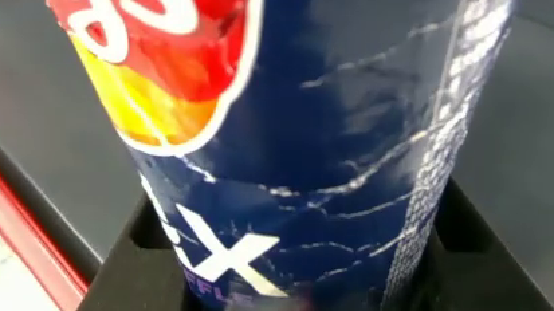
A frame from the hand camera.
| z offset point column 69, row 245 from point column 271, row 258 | 5.4 inches. |
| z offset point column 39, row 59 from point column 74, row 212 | 2.8 inches. |
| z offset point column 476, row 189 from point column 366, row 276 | 5.4 inches. |
